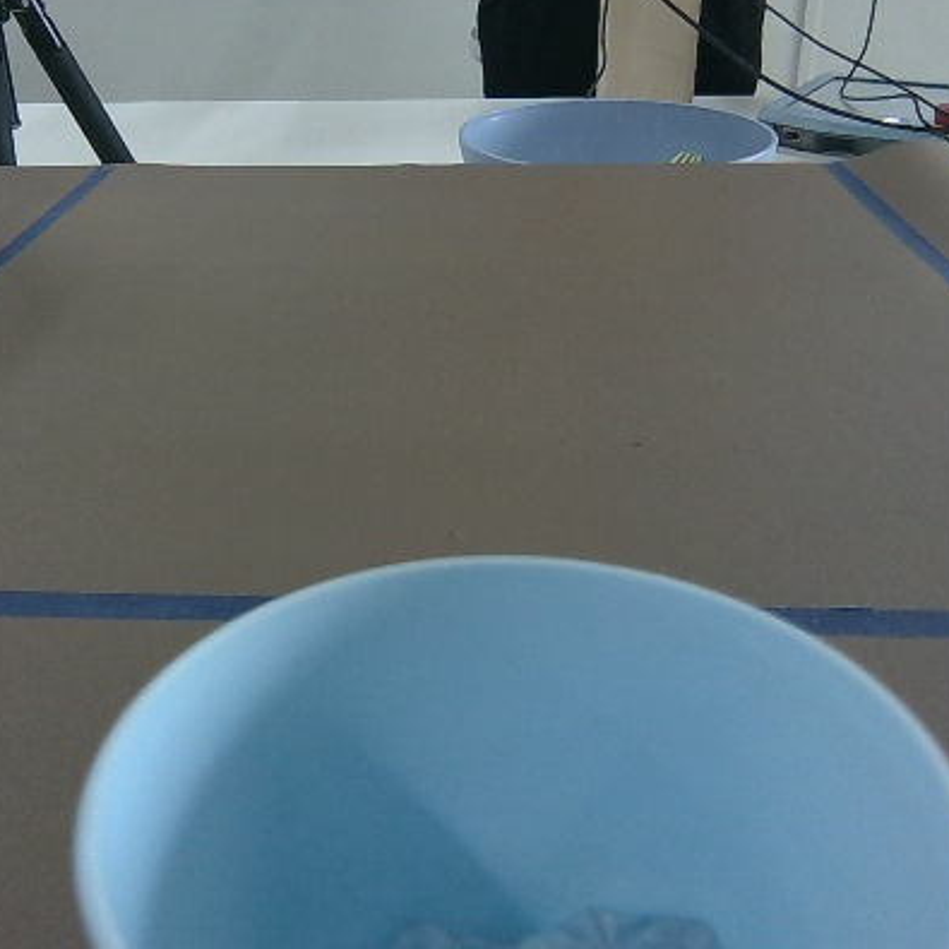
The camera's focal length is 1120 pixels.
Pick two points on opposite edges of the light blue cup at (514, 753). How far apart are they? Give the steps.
Real span ≈ 11.6 cm
Endpoints: (99, 753), (940, 753)
Span in pixels = 940 − 99 = 841 px
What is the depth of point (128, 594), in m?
0.271
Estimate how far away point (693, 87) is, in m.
1.174
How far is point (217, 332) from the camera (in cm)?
41.6
